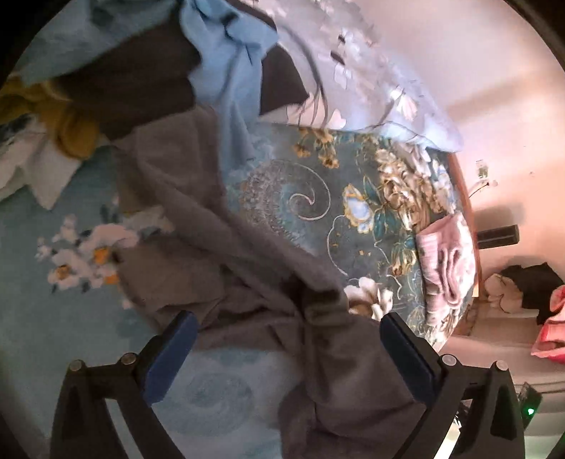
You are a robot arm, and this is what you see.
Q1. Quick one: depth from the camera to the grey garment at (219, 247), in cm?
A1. 21.9 cm

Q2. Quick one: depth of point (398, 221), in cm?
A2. 39.8 cm

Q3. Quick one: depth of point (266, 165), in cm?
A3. 29.9 cm

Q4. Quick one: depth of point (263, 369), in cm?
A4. 26.0 cm

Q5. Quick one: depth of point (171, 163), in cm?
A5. 18.1 cm

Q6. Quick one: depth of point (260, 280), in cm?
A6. 24.2 cm

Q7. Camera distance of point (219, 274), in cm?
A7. 23.1 cm

